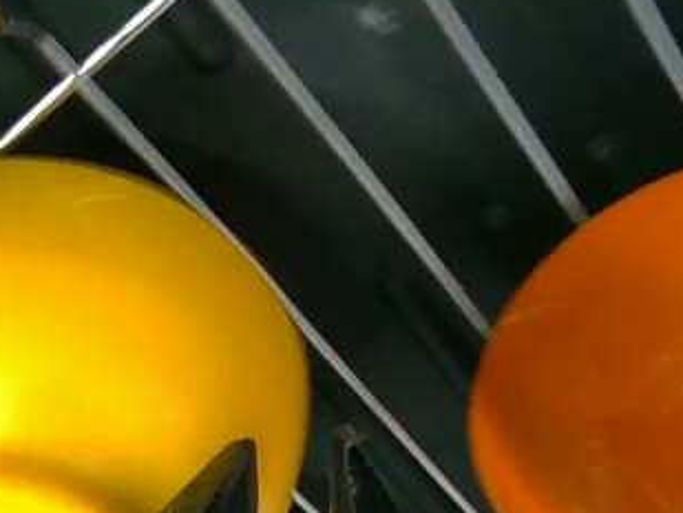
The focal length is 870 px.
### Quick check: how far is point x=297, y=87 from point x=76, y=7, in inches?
~2.0 inches

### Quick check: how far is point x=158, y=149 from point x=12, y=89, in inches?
~1.4 inches

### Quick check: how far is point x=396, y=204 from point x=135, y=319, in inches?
~3.6 inches

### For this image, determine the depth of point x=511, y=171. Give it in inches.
~8.4 inches

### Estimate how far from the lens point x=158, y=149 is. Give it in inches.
~8.1 inches

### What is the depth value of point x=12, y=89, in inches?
~7.8 inches

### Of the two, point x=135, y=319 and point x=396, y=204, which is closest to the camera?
Point x=135, y=319

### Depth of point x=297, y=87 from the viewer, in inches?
~8.0 inches

